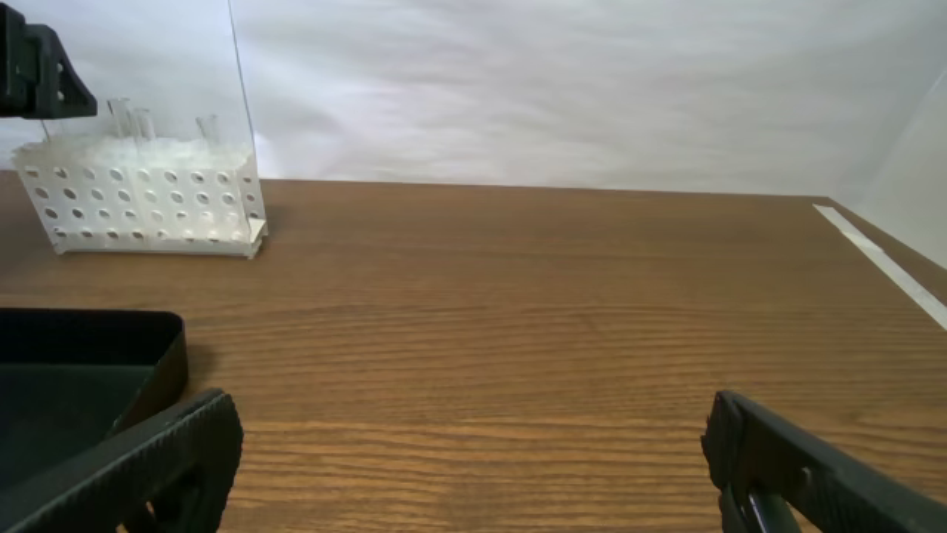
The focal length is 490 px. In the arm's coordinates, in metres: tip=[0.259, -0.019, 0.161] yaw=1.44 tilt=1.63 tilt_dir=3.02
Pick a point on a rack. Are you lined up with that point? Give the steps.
Rack: pixel (145, 203)
Where the gripper would land if lowered straight down: below the picture
Offset right in the picture ~ -0.297 m
Offset up in the picture ~ 0.295 m
Picture right, in the arm's axes = (cos(yaw), sin(yaw)) = (cos(1.44), sin(1.44)) = (0.130, 0.991)
Picture up, in the arm's axes = (-sin(yaw), cos(yaw)) = (-0.991, 0.130)
Move = offset right * picture right + offset up * picture up = -0.297 * (0.130, 0.991) + 0.295 * (-0.991, 0.130) = (-0.331, -0.256) m
New position = tip + move = (0.259, -0.019) + (-0.331, -0.256) = (-0.072, -0.275) m
Distance to move = sqrt((-0.331)**2 + (-0.256)**2) = 0.418 m
Lined up (within 0.02 m)? 0.418 >= 0.02, so no
